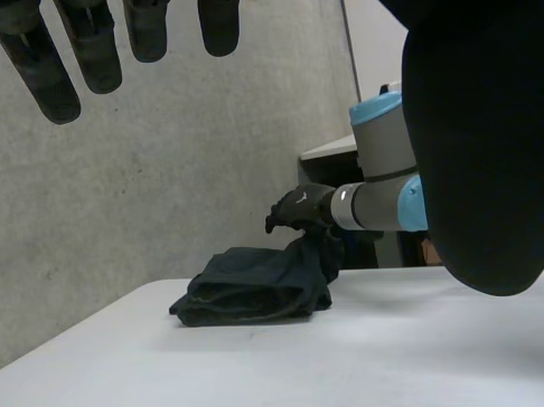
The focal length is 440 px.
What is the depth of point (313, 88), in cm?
202.7
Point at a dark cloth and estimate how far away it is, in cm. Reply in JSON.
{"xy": [245, 284], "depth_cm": 59.8}
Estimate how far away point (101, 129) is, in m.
0.920
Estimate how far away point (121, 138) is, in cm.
96.5
